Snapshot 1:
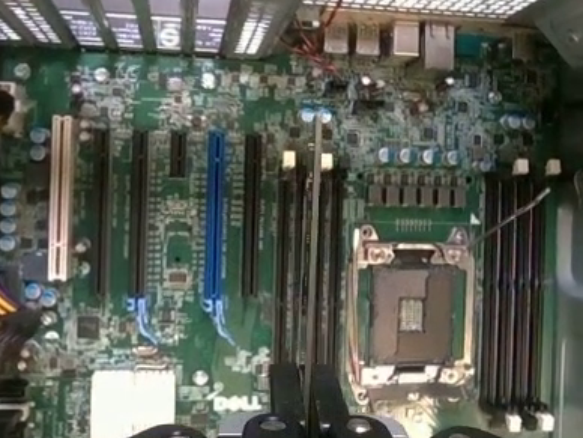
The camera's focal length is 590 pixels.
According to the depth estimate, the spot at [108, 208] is 12.3 inches from the camera.
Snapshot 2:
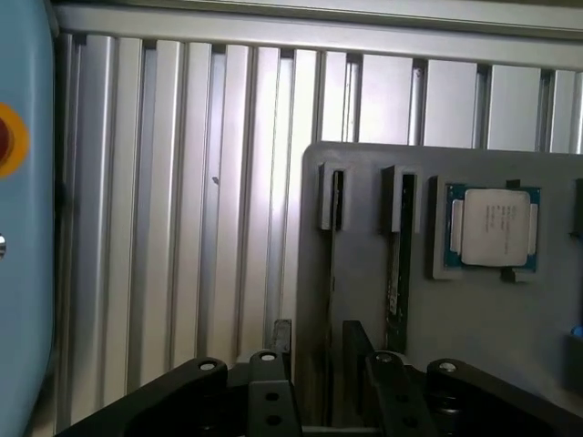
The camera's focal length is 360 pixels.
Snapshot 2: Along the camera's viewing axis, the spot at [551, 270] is 8.3 inches out.
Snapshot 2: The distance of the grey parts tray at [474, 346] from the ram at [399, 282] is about 2.6 inches.
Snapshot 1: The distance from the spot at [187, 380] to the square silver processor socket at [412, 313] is 5.3 inches.
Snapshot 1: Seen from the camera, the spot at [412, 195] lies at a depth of 13.6 inches.
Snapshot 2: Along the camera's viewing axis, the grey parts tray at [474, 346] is 8.3 inches out.
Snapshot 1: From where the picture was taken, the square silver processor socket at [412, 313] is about 13.8 inches away.
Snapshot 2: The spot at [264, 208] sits 8.4 inches from the camera.
